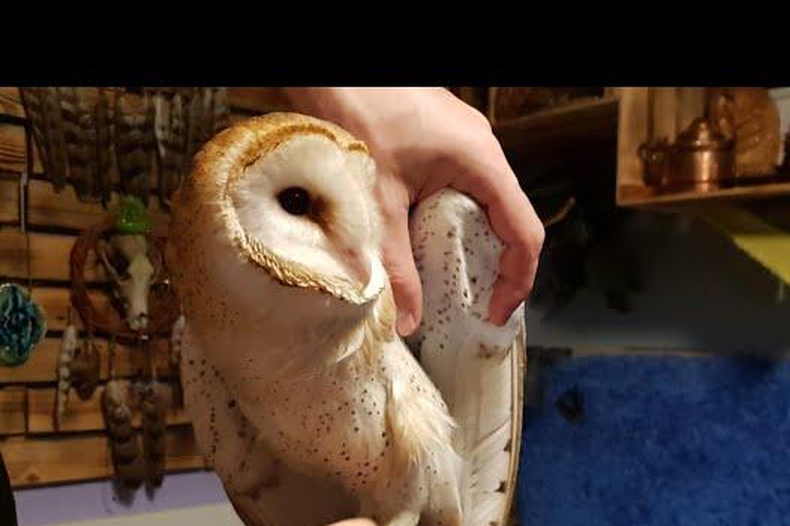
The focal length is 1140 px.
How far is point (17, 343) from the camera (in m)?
1.135
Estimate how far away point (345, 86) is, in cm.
65.1
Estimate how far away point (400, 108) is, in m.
0.656
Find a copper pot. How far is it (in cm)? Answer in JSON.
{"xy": [690, 161], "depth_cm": 123.1}
